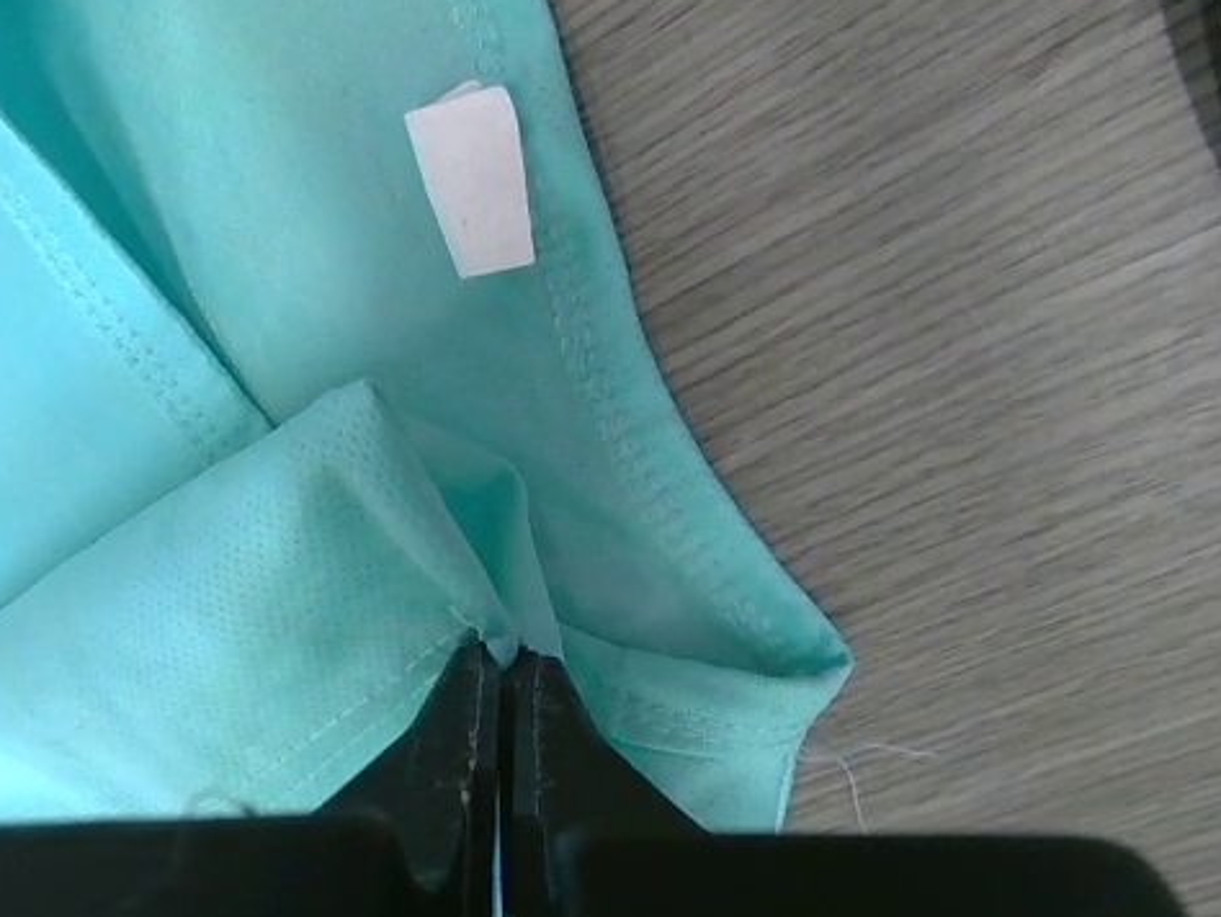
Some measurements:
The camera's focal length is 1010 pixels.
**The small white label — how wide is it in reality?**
roughly 0.015 m

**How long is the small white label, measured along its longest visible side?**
roughly 0.026 m

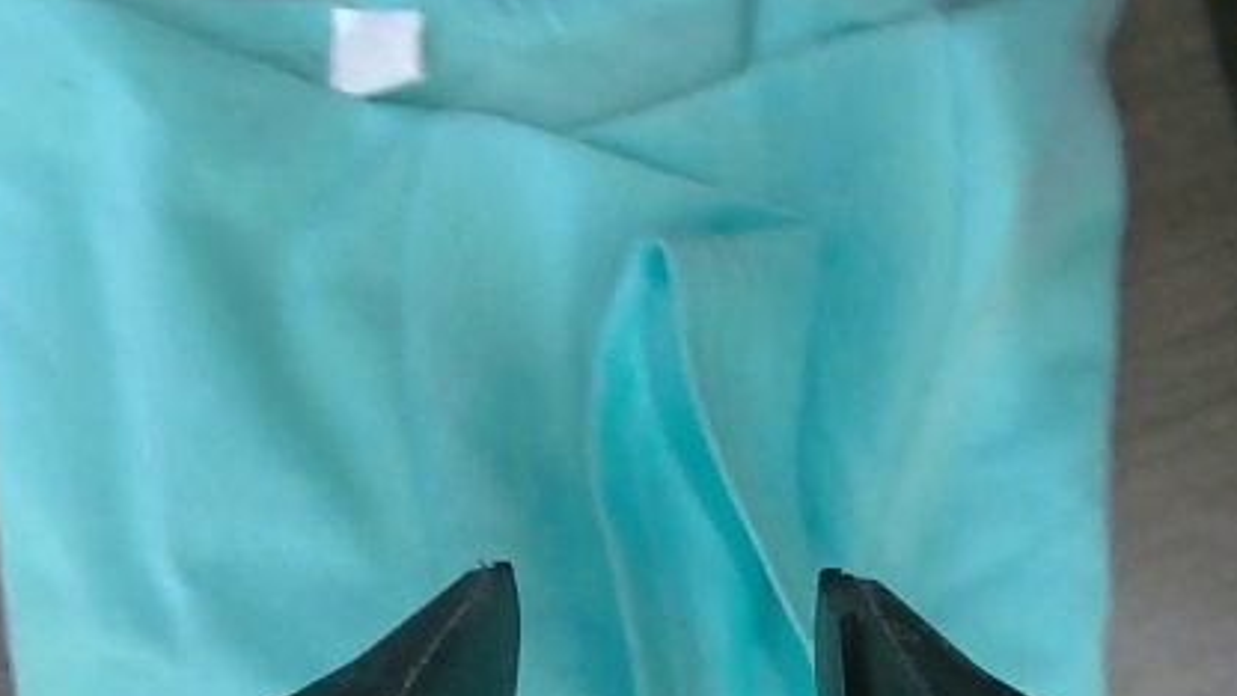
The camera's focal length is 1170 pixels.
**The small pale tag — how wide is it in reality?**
roughly 0.020 m

